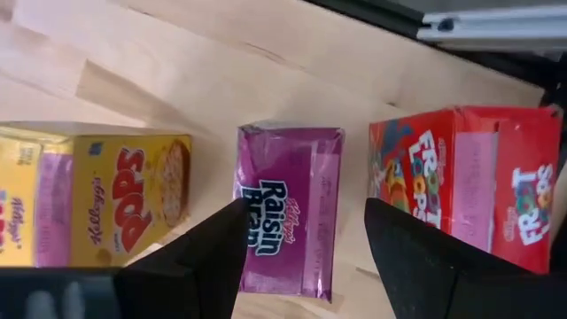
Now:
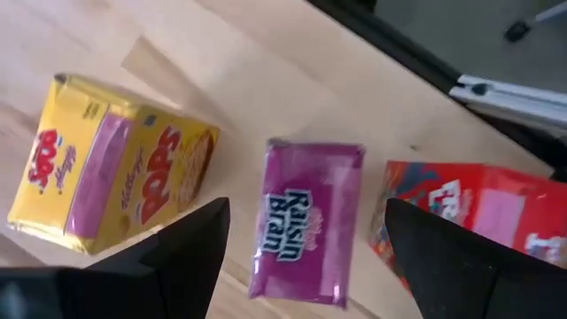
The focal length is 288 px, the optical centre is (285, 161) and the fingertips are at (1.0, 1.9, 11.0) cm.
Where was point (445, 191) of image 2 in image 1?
[422, 145]
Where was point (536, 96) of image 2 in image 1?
[506, 16]
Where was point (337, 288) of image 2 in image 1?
[319, 281]
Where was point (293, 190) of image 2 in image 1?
[267, 181]
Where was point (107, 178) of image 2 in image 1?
[63, 220]
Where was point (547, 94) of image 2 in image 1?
[518, 10]
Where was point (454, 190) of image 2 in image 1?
[429, 141]
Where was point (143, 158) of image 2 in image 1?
[104, 187]
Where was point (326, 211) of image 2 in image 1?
[304, 202]
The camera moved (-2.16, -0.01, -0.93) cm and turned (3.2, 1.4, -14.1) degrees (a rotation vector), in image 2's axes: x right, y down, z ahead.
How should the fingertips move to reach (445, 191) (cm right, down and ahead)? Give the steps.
Match in image 1: (422, 145)
Lens distortion: small
Corrected for the turn = (422, 145) rotated by (-3.2, -1.4, 14.1) degrees = (412, 194)
Disparity in x = 412 - 445 = -33 px
Pixels from centre = 412 - 285 = 127 px
Depth = (focal length * move right - pixels from centre * move ahead) / disparity = (288 * (-2.16) - 127 * (-0.93)) / (-33) = (-622.08 - (-118.11)) / (-33) = -503.97 / (-33) = 15.3 cm
Right of the camera = (x - centre x) * depth / focal length = (445 - 285) * 15.3 / 288 = 8.5 cm
Down from the camera = (y - centre y) * depth / focal length = (191 - 161) * 15.3 / 288 = 1.6 cm
From the fingertips = (right, down, depth) - fingertips = (8.5, 1.6, 15.3) - (1.0, 1.9, 11.0) = (7.5, -0.3, 4.3) cm
Would closing now pinch that exact spot? no
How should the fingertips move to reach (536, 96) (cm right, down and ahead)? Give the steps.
Match in image 1: (506, 16)
Lens distortion: small
Corrected for the turn = (506, 16) rotated by (-3.2, -1.4, 14.1) degrees = (516, 92)
Disparity in x = 516 - 536 = -20 px
Pixels from centre = 516 - 285 = 231 px
Depth = (focal length * move right - pixels from centre * move ahead) / disparity = (288 * (-2.16) - 231 * (-0.93)) / (-20) = (-622.08 - (-214.83)) / (-20) = -407.25 / (-20) = 20.4 cm
Right of the camera ≈ 18.0 cm
Down from the camera ≈ -4.7 cm
From the fingertips = (right, down, depth) - fingertips = (18.0, -4.7, 20.4) - (1.0, 1.9, 11.0) = (17.0, -6.6, 9.4) cm
Would closing now pinch that exact spot? no
